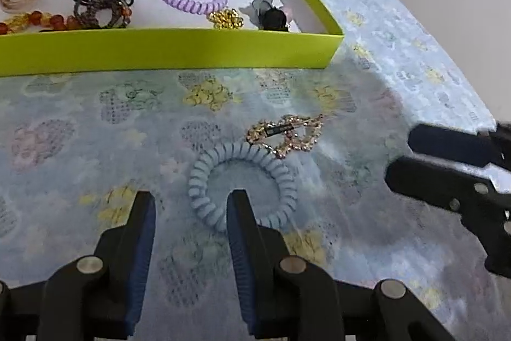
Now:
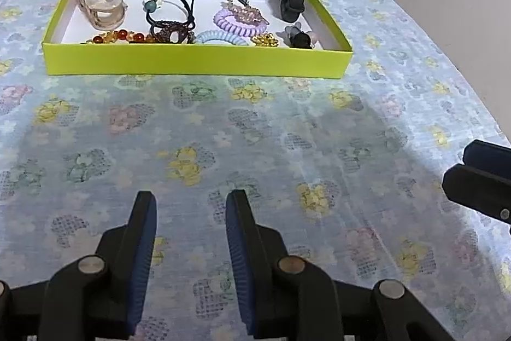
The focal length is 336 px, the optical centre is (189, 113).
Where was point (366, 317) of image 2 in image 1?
on the gripper
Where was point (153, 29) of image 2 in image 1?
[78, 8]
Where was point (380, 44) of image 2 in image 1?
[363, 22]
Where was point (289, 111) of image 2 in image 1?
[264, 119]
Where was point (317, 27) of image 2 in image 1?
[291, 1]
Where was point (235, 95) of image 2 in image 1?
[189, 99]
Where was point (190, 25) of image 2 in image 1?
[127, 1]
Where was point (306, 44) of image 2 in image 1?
[280, 24]
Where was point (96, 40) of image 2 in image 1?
out of view
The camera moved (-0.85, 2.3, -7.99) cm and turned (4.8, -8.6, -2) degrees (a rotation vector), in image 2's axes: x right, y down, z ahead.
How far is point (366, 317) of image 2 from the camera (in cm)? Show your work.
In image 1: it moves with the camera, so can't triangulate
Depth by eye ~ 6.1 cm
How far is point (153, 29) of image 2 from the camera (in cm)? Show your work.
In image 1: (78, 8)
Lens distortion: too large to triangulate
Depth by eye ~ 31.8 cm
